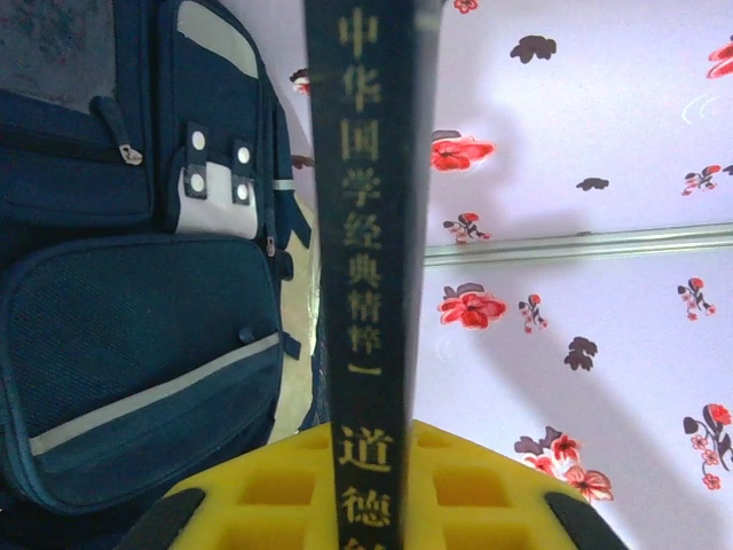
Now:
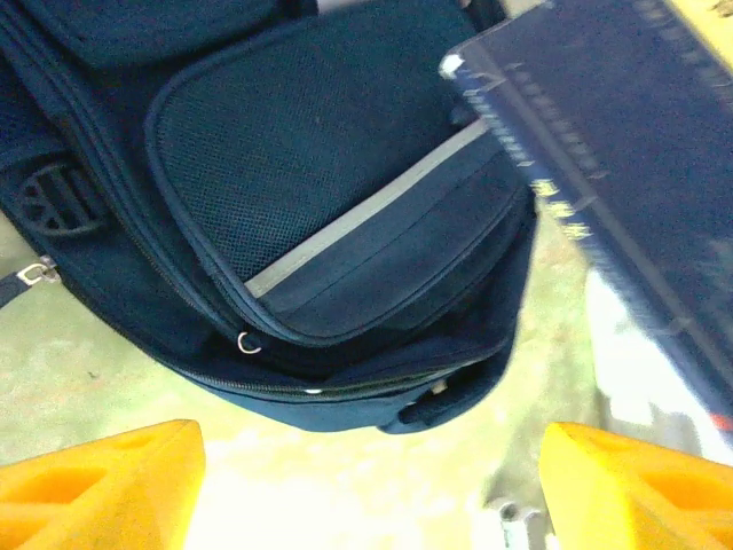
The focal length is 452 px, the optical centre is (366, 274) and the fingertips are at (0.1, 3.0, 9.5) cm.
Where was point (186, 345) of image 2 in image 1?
out of view
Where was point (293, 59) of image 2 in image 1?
[147, 260]
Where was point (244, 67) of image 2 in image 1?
[111, 255]
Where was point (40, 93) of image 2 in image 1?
out of view
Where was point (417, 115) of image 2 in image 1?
[218, 326]
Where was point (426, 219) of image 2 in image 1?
[198, 410]
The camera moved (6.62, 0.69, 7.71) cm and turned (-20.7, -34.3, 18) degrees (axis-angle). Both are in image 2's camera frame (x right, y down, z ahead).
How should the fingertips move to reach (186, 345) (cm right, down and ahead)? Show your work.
In image 1: out of view, so can't triangulate
Depth ≈ 21.9 cm
Right of the camera = (x − centre x) × depth ÷ focal length = (186 − 366) × 21.9 ÷ 452 = -8.7 cm
Down from the camera = (y − centre y) × depth ÷ focal length = (345 − 274) × 21.9 ÷ 452 = 3.4 cm
Offset = (right, down, depth) − fingertips = (-8.7, 3.4, 21.9) − (0.1, 3.0, 9.5) = (-8.8, 0.4, 12.4) cm
Between the fingers? no
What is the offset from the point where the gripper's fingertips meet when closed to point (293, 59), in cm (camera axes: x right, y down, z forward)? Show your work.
In image 1: (147, 260)
Lens distortion: small
Corrected for the turn = (147, 260) rotated by (20.7, 34.3, -18) degrees = (408, 120)
Parallax in x = 408 − 293 = 115 px
Pixels from centre = 408 − 366 = 42 px
Depth = (focal length × move right − pixels from centre × move ahead) ÷ parallax = (452 × 6.62 − 42 × 7.71) ÷ 115 = (2992.24 − 323.82) ÷ 115 = 2668.42 ÷ 115 = 23.2 cm
Right of the camera ≈ -3.8 cm
Down from the camera ≈ -11.2 cm
Offset = (right, down, depth) − fingertips = (-3.8, -11.2, 23.2) − (0.1, 3.0, 9.5) = (-3.9, -14.2, 13.7) cm
Between the fingers? no
